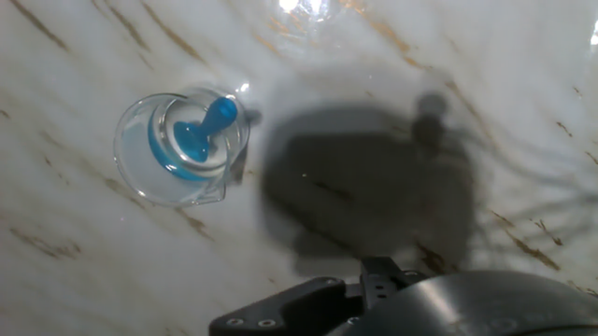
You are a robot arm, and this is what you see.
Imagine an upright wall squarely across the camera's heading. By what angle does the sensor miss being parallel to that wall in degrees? ~74 degrees
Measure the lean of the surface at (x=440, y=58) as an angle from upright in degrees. ~90 degrees
